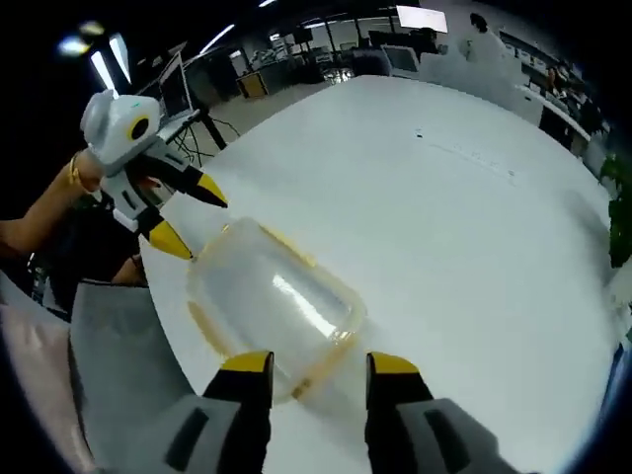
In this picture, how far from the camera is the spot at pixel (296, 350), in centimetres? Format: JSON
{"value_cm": 20.4}
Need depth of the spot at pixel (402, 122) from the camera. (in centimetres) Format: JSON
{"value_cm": 39.5}
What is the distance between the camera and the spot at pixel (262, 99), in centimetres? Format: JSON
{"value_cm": 327.6}
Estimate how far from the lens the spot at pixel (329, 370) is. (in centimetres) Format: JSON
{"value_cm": 18.6}
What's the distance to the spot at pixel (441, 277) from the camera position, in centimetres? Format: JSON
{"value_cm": 20.5}
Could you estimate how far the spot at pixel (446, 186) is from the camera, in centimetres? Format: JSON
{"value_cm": 26.9}
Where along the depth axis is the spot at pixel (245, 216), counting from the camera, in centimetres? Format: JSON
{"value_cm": 33.2}
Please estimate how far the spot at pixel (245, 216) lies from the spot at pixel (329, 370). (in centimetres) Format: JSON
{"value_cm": 26.8}
